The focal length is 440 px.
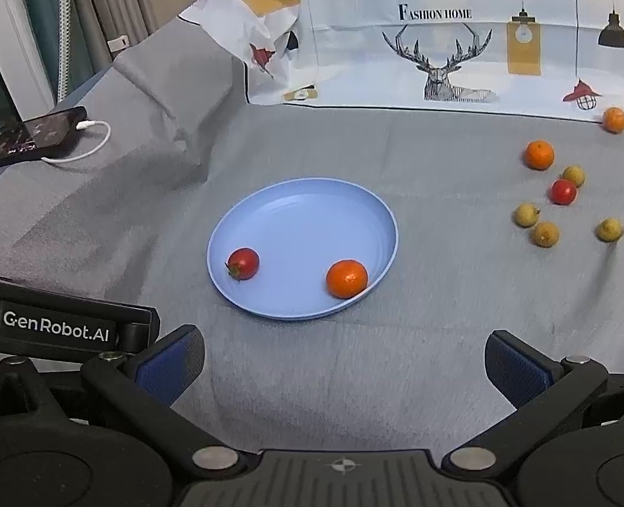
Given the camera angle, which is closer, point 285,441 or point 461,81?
point 285,441

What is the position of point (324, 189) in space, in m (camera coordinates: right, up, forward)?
(0.015, 0.076, 0.513)

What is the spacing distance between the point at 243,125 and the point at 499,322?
0.488m

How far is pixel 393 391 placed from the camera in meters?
0.346

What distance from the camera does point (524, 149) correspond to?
533mm

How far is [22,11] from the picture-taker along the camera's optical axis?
0.821 m

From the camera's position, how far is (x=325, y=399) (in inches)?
13.90

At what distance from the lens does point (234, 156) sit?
2.059 ft

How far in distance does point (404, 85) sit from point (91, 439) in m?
0.733

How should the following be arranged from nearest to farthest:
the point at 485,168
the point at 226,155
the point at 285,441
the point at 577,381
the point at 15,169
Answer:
the point at 577,381
the point at 285,441
the point at 15,169
the point at 485,168
the point at 226,155

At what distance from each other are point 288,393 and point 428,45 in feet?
2.072

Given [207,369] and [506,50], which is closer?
[207,369]

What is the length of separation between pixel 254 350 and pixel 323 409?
3.43 inches

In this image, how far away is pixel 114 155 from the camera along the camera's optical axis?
0.439 m

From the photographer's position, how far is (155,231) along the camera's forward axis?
1.667ft

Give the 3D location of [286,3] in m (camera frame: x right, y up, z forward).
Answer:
(-0.053, 0.443, 0.693)

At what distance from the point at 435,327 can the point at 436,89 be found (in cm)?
45.9

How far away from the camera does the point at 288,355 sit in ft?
1.271

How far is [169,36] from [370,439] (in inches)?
22.52

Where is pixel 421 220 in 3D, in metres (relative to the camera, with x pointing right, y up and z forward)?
(0.122, 0.036, 0.478)

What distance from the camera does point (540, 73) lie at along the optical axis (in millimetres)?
642

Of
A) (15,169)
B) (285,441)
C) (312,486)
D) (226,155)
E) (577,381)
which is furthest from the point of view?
(226,155)

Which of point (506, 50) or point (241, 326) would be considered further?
point (506, 50)
